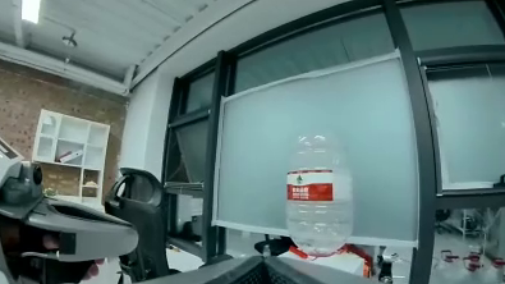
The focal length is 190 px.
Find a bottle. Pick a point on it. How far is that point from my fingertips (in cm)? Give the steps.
Where the fingertips would meet: at (257, 249), depth: about 10.7 cm
Bottle: at (317, 181), depth: about 58.4 cm
Forward = object depth - fingertip depth = 58.4 - 10.7 = 47.7 cm
Right of the fingertips: about 15.6 cm
Down from the fingertips: about 1.7 cm
Total distance = sqrt(forward^2 + right^2 + down^2) = sqrt(47.7^2 + 15.6^2 + 1.7^2) = 50.2 cm
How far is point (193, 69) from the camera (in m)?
2.181
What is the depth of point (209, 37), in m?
1.654
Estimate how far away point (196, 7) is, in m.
1.536
